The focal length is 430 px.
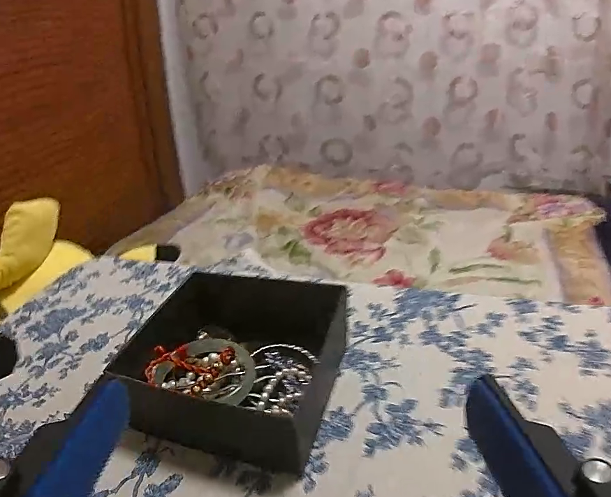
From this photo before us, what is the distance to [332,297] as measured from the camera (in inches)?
12.22

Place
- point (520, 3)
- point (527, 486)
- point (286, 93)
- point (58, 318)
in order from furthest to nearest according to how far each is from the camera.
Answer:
point (286, 93) > point (520, 3) > point (58, 318) > point (527, 486)

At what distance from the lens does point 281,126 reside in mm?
2180

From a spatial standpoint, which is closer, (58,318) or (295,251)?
(58,318)

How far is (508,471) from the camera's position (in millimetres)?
79

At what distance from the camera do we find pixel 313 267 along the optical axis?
101.0 centimetres

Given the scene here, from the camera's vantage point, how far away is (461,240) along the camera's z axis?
109.1cm

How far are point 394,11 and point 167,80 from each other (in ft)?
4.005

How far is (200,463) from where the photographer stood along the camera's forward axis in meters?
0.241

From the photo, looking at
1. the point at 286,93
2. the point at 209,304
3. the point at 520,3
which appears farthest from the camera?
the point at 286,93

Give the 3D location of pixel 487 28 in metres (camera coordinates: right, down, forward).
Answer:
(0.839, -1.019, 1.675)

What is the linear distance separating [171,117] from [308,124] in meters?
0.758

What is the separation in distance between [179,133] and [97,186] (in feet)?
4.095

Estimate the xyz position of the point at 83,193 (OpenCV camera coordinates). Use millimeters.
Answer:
(-612, -157, 1073)

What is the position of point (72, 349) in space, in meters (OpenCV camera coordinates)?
(-0.215, 0.091, 0.347)

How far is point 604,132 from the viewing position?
5.432 feet

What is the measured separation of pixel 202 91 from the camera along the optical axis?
7.257 ft

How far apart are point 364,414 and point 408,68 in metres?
1.927

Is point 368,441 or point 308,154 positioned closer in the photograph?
point 368,441

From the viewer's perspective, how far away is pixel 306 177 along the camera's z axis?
1.490 m

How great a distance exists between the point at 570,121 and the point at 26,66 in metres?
2.131

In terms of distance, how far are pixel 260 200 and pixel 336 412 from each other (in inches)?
43.83

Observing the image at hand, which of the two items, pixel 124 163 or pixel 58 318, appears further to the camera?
pixel 124 163
